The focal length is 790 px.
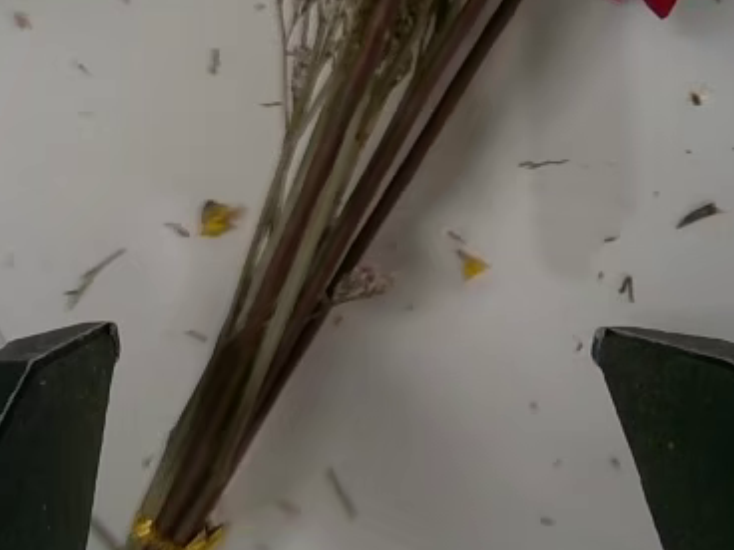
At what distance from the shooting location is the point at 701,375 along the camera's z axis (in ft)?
0.285

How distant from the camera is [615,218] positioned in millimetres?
130

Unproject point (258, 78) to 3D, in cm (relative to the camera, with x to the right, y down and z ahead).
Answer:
(-1.7, -3.1, 12.5)

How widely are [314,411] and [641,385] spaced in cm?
5.0

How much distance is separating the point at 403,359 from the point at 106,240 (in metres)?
0.052

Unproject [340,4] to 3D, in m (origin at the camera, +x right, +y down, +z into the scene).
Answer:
(-0.004, -0.039, 0.114)

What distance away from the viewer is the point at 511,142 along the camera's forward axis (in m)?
0.128

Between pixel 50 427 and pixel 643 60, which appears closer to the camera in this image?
pixel 50 427

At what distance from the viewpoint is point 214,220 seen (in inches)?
4.93

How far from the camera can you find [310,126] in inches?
4.83

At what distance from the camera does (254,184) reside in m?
0.125

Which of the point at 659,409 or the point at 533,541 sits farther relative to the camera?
the point at 533,541

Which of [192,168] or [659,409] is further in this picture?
[192,168]

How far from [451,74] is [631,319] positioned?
48 millimetres

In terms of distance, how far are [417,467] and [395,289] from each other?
2.8 centimetres

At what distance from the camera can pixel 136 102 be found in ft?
0.409

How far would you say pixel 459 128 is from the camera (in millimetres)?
128

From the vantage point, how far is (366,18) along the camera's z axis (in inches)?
4.36

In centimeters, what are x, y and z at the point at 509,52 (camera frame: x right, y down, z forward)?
(2.2, -3.5, 12.7)

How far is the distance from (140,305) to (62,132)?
1.23 inches

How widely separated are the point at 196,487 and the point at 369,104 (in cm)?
6.2
